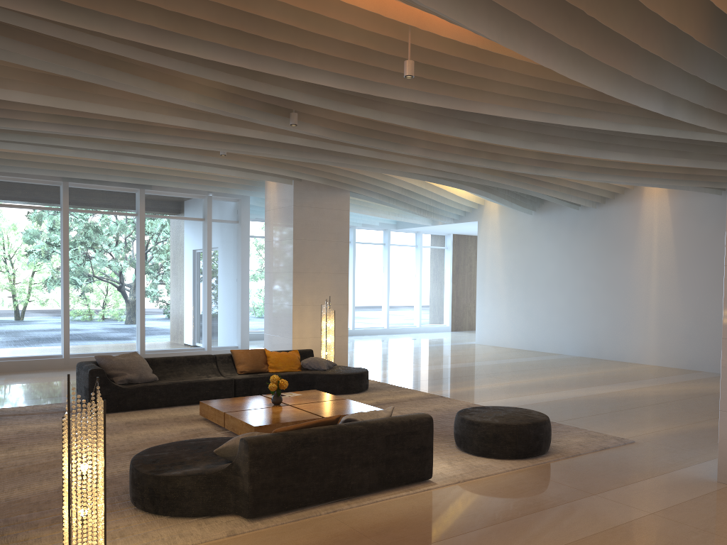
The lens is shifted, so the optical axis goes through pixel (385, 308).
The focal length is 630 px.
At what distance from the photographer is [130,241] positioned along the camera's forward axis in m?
12.7

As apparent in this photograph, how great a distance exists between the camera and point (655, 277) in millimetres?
13532

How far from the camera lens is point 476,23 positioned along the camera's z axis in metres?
4.51

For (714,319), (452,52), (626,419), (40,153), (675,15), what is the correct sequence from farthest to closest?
1. (714,319)
2. (40,153)
3. (626,419)
4. (452,52)
5. (675,15)

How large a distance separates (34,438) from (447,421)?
14.9ft

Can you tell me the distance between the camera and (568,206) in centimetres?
1445

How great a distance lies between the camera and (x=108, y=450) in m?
6.17

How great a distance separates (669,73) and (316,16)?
346 centimetres

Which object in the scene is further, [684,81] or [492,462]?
[684,81]

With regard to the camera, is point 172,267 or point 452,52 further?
point 172,267

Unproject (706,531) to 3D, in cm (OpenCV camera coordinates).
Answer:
(221, 154, 434)

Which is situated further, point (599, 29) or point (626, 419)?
point (626, 419)

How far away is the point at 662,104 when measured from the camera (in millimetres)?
6614

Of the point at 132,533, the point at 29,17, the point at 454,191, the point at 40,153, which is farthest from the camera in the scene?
the point at 454,191

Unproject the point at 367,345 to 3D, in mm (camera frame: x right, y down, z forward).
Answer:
(-489, 995, 17198)

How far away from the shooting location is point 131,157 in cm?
975

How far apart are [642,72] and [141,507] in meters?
5.63

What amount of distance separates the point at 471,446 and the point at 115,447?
353cm

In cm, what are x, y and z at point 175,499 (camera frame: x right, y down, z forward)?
(-146, 133, 439)

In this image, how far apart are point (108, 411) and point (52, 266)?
534 cm

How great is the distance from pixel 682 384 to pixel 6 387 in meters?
11.1

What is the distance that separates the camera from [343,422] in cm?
509

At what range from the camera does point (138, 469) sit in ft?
15.0
